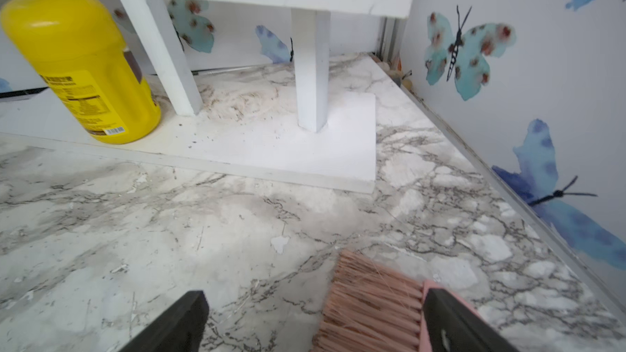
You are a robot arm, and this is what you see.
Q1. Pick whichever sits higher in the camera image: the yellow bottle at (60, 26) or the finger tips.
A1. the yellow bottle at (60, 26)

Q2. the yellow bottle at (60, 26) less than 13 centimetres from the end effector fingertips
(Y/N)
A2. N

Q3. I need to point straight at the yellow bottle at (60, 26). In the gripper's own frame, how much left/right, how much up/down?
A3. left: 19.2 centimetres, then up: 10.1 centimetres

